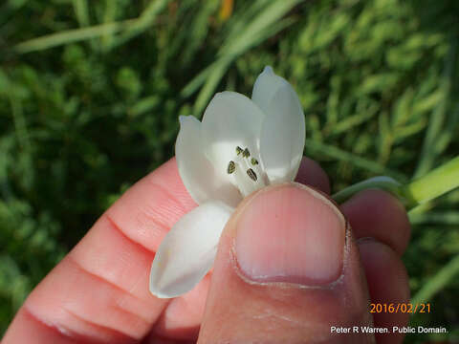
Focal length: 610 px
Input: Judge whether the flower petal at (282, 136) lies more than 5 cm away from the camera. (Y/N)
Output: Y
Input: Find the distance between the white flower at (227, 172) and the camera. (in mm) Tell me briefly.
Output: The depth of the white flower at (227, 172) is 100 mm.
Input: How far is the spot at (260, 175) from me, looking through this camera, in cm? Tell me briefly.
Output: Measured from the camera, the spot at (260, 175) is 10.2 cm away.
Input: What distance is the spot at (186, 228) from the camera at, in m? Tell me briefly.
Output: The spot at (186, 228) appears at a camera distance of 0.092 m.
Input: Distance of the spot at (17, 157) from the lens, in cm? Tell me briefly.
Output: Measured from the camera, the spot at (17, 157) is 13.3 cm away.
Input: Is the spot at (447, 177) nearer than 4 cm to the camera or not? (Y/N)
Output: N
